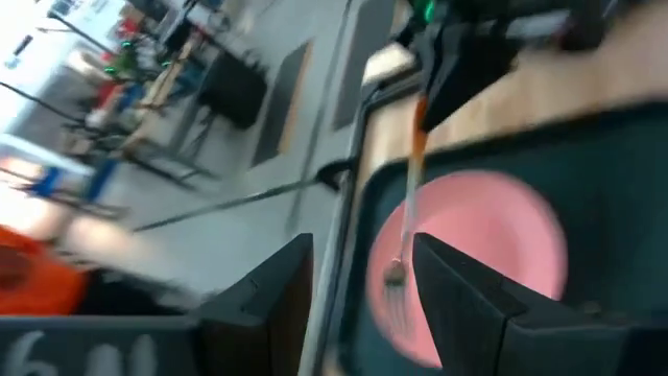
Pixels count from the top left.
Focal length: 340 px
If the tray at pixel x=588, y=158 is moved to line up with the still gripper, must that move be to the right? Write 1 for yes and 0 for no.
0
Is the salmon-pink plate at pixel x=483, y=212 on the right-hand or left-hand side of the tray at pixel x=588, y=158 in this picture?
left
